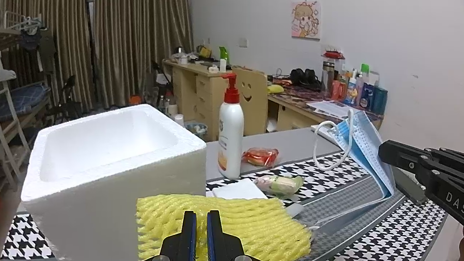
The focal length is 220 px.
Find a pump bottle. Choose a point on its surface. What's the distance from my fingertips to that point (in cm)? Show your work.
Where the fingertips would meet: pixel (200, 217), depth ≈ 13.1 cm
Pump bottle: pixel (230, 136), depth ≈ 39.4 cm
Ahead = object depth - fingertip depth = 39.4 - 13.1 = 26.3 cm
Right of the fingertips ≈ 5.3 cm
Down from the fingertips ≈ -7.7 cm
Distance = √(ahead² + right² + down²) = √(26.3² + 5.3² + (-7.7)²) = 27.9 cm
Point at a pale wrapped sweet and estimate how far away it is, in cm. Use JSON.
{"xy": [278, 185], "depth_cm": 36.7}
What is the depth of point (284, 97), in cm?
105.5
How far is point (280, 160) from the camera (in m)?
0.501
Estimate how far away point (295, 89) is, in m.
1.250
